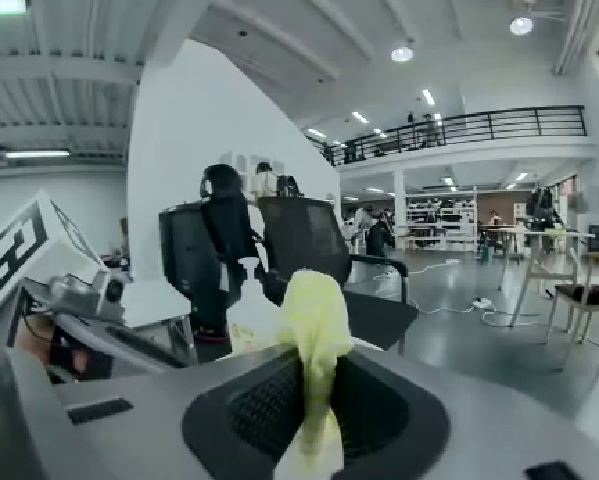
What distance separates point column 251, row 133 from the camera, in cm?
285.1

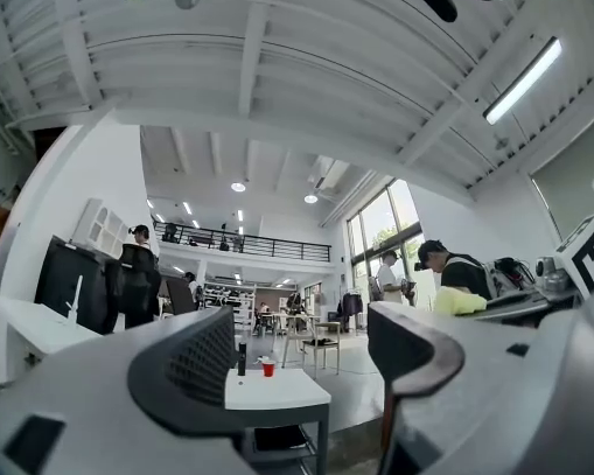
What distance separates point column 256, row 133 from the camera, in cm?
148.6

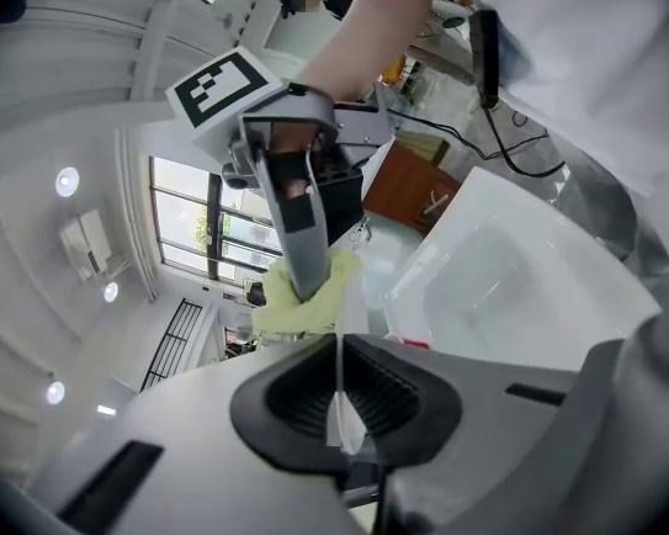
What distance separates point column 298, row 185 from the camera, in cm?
10.6

